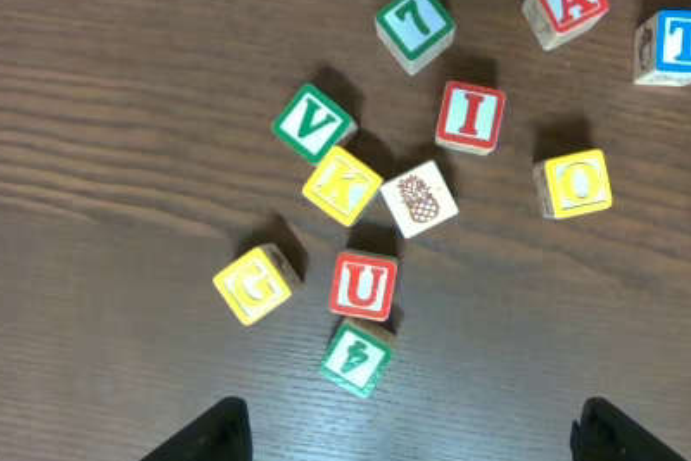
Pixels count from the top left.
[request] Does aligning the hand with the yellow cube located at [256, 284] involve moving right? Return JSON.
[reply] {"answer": false}
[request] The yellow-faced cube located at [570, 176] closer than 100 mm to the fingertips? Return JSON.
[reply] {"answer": false}
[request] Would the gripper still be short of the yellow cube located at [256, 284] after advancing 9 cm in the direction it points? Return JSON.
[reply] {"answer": true}
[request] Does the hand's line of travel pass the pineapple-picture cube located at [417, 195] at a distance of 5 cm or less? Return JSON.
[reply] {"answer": true}
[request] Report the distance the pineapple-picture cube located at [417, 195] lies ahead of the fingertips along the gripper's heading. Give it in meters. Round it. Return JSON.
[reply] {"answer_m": 0.19}
